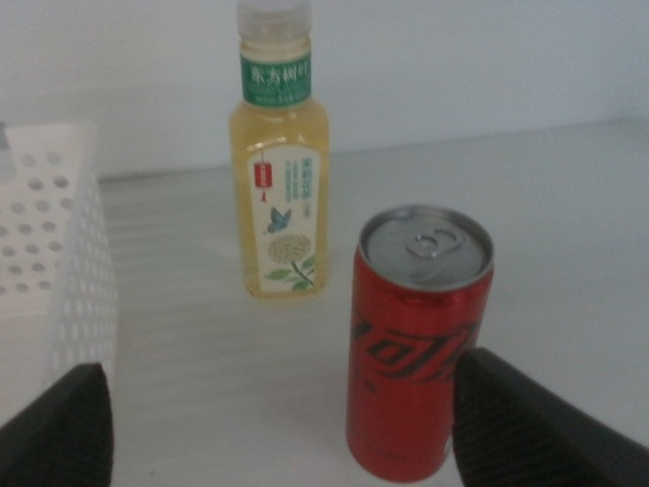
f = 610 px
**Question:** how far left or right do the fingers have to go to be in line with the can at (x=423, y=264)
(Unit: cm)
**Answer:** 5.9 right

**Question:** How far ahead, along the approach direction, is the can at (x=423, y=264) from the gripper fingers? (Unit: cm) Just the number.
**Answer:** 12.5

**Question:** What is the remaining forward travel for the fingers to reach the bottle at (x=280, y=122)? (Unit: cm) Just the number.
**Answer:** 25.1

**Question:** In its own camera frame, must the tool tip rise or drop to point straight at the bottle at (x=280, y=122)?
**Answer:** up

